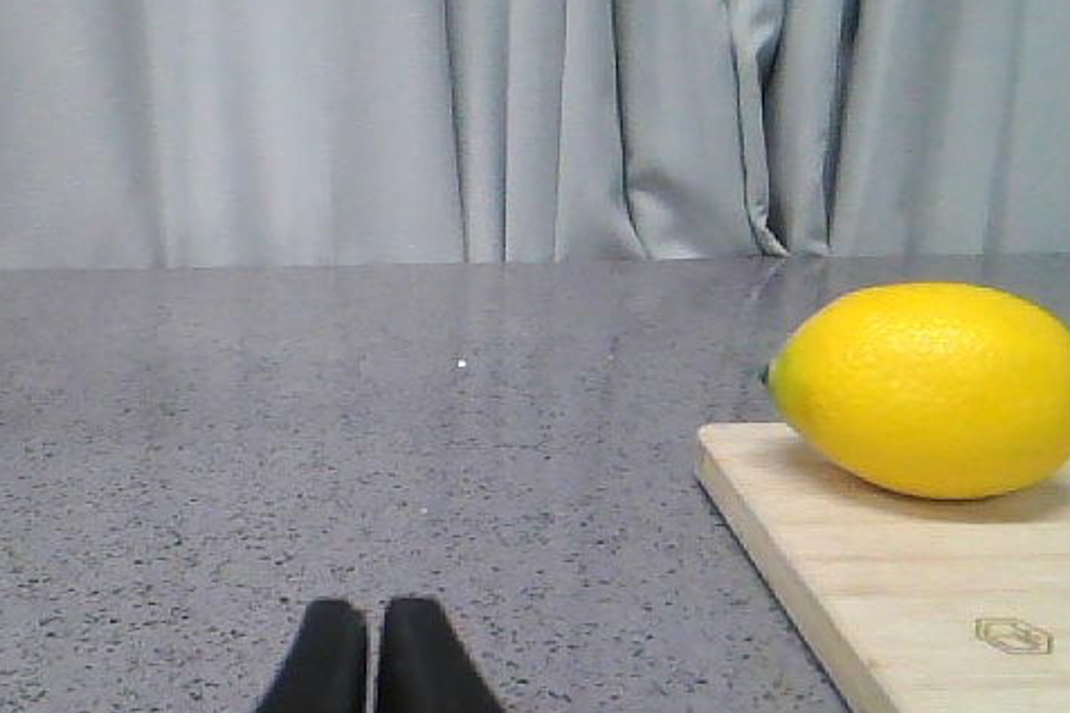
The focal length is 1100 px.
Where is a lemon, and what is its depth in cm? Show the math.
Pixel: (940, 390)
Edge pixels: (928, 284), (928, 495)
Size in the image = 495 - 284 = 211 px
True size ≈ 6.3 cm
Depth = focal length * true size / size in the image = 1100 * 6.3 / 211 = 32.8 cm
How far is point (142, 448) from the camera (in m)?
0.434
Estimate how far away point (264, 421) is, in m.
0.461
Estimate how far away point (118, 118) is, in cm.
68.6
